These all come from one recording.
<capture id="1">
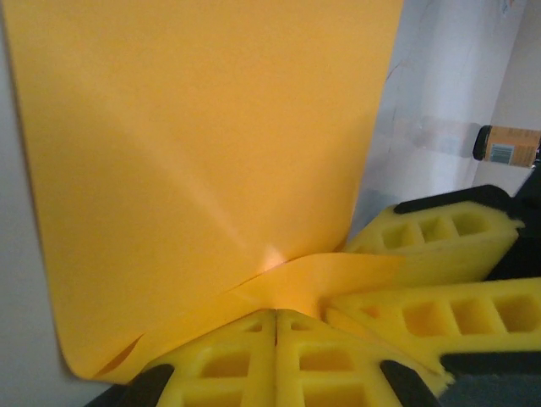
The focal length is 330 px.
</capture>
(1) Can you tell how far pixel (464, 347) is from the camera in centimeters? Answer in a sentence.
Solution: The camera is separated from pixel (464, 347) by 8.2 centimeters.
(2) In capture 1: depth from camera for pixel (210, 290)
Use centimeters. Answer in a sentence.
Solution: The picture puts pixel (210, 290) at a depth of 7.2 centimeters.
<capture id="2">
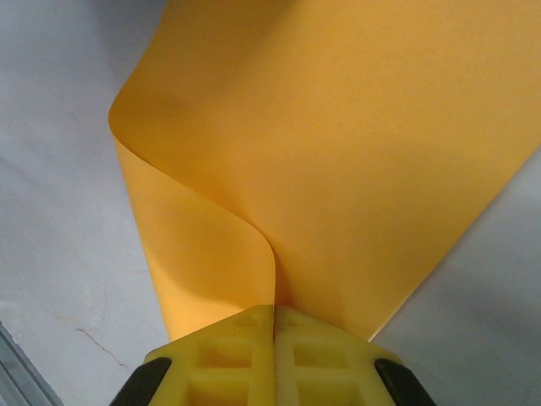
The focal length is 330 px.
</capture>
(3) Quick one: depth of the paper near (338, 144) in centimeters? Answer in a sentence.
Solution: The z-distance from the camera to the paper near (338, 144) is 7.7 centimeters.
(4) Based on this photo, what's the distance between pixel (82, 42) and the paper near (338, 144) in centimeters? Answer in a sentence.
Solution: Going straight from pixel (82, 42) to the paper near (338, 144) covers 10.8 centimeters.
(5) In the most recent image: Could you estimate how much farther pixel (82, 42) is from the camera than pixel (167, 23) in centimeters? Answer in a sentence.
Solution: Along the depth axis, pixel (82, 42) lies beyond pixel (167, 23) by 2.5 centimeters.
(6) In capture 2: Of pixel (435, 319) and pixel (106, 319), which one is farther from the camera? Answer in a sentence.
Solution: Between pixel (106, 319) and pixel (435, 319), the more distant from the lens is pixel (106, 319).
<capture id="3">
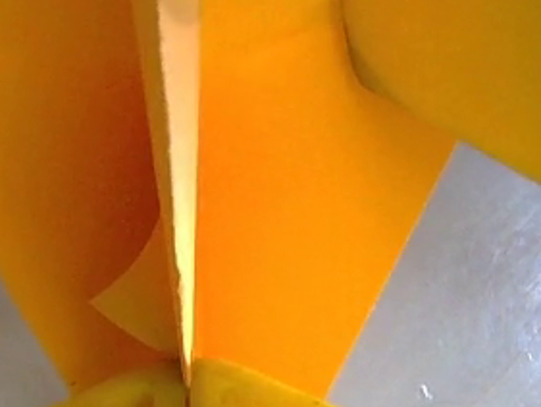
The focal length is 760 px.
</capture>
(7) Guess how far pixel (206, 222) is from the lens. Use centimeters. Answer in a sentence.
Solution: Measured from the camera, pixel (206, 222) is 12.8 centimeters away.
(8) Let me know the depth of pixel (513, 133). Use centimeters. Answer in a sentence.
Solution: From the lens, pixel (513, 133) is about 7.9 centimeters away.
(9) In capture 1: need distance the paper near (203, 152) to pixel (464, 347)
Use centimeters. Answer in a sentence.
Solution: As the crow flies, the paper near (203, 152) to pixel (464, 347) is 7.9 centimeters.
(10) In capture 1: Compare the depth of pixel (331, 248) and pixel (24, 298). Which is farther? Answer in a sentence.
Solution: Measured from the camera, the farther of pixel (331, 248) and pixel (24, 298) is pixel (331, 248).
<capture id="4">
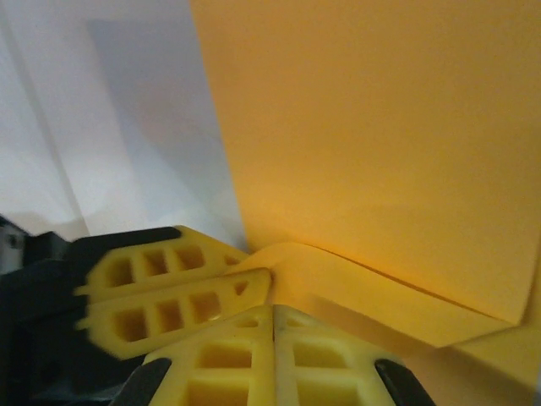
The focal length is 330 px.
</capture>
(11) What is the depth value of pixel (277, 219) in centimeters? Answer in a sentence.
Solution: Pixel (277, 219) appears at a camera distance of 12.0 centimeters.
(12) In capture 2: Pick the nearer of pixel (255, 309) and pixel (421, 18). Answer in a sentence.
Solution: Between pixel (255, 309) and pixel (421, 18), the one closer to the camera is pixel (421, 18).
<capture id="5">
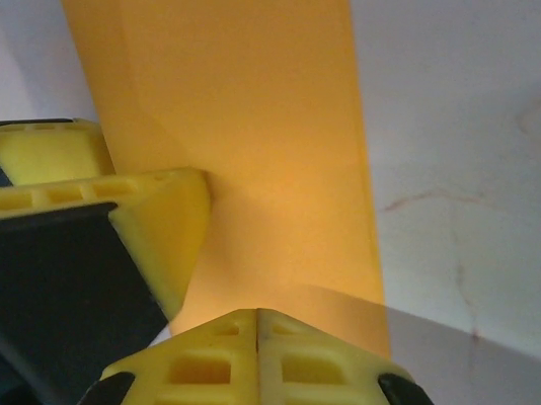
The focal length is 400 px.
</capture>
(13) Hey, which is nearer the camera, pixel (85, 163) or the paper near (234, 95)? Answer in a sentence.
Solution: Measured from the camera, the closer of pixel (85, 163) and the paper near (234, 95) is the paper near (234, 95).
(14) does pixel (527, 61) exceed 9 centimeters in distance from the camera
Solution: Nope
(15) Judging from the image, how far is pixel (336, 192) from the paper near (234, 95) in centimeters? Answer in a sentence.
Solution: As the crow flies, pixel (336, 192) to the paper near (234, 95) is 3.9 centimeters.
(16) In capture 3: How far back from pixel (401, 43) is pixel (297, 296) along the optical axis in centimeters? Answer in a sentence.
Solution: Pixel (297, 296) is more remote from the camera than pixel (401, 43) by 5.1 centimeters.
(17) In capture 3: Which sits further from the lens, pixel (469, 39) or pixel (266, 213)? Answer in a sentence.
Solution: In terms of distance to the camera, between pixel (266, 213) and pixel (469, 39) the larger belongs to pixel (266, 213).
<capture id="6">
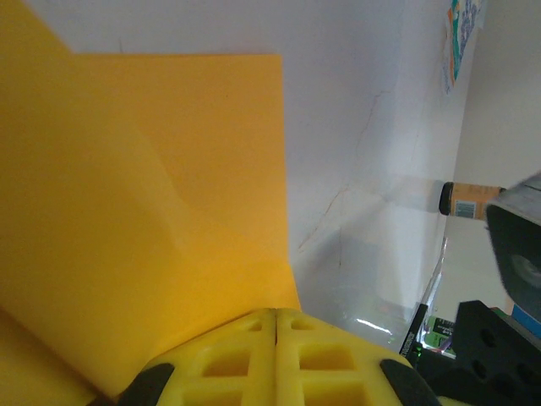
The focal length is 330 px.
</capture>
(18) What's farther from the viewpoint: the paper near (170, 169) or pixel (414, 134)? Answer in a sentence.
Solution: Of the paper near (170, 169) and pixel (414, 134), the one farther from the camera is pixel (414, 134).
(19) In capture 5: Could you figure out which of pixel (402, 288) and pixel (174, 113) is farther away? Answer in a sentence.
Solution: Checking pixel (402, 288) against pixel (174, 113), the farther from the camera turns out to be pixel (174, 113).
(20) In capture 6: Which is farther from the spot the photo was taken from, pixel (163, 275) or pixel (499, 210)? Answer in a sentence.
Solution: Ranking pixel (163, 275) and pixel (499, 210) by depth, the farther comes out as pixel (499, 210).
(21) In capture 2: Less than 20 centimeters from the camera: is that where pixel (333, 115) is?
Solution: Yep
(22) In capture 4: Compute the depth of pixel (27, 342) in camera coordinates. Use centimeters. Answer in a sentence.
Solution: The camera depth at pixel (27, 342) is 10.0 centimeters.
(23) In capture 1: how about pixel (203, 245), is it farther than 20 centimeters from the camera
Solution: Nope
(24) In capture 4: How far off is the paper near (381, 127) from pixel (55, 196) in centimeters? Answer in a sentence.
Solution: The distance from pixel (55, 196) to the paper near (381, 127) is 69.6 centimeters.
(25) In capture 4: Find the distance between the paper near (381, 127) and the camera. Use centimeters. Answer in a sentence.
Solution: The camera is separated from the paper near (381, 127) by 7.4 centimeters.
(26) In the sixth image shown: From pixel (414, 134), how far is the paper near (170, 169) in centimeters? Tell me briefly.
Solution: Straight-line distance, pixel (414, 134) to the paper near (170, 169): 21.1 centimeters.
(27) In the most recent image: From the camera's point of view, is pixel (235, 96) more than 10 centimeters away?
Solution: Nope
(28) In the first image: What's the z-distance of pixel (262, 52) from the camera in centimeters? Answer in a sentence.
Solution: Measured from the camera, pixel (262, 52) is 6.5 centimeters away.
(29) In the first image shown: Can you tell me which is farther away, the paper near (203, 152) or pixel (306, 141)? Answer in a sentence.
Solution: For the paper near (203, 152) versus pixel (306, 141), the deeper object is pixel (306, 141).
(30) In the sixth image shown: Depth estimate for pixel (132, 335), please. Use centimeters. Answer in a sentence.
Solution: The distance between the lens and pixel (132, 335) is 6.1 centimeters.
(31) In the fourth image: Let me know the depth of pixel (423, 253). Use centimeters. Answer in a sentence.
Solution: Pixel (423, 253) is at a depth of 7.8 centimeters.
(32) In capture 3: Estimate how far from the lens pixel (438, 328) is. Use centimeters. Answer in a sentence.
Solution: The camera is separated from pixel (438, 328) by 17.7 centimeters.
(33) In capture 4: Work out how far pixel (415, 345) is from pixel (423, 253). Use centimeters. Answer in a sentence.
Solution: The actual distance between pixel (415, 345) and pixel (423, 253) is close to 2.9 centimeters.
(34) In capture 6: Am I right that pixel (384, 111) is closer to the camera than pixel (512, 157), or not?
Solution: Yep
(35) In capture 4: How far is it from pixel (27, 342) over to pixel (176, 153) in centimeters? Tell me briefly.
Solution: Straight-line distance, pixel (27, 342) to pixel (176, 153): 10.1 centimeters.
